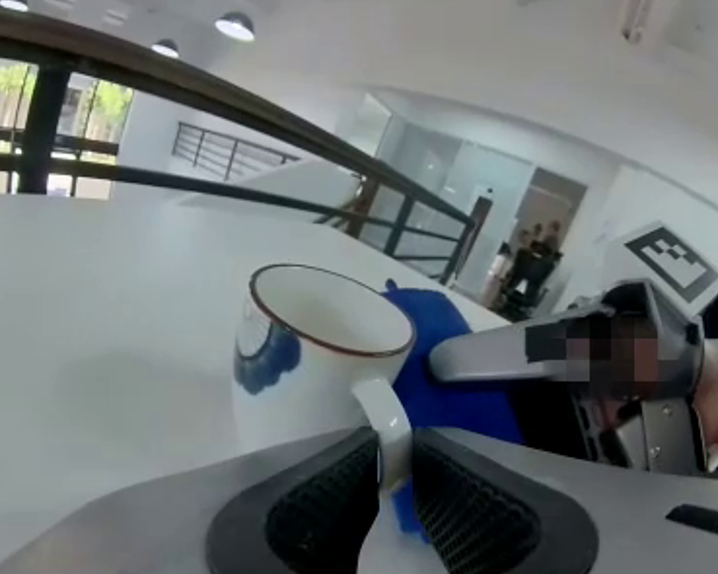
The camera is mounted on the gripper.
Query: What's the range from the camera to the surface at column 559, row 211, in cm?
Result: Around 425.7 cm.
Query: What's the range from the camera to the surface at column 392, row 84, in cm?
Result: Around 339.7 cm.
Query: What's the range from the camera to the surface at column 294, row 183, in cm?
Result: Around 283.6 cm.
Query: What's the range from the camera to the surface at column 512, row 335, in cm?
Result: Around 14.6 cm.
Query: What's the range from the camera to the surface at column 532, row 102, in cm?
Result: Around 253.8 cm.
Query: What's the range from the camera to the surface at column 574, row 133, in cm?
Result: Around 235.7 cm.
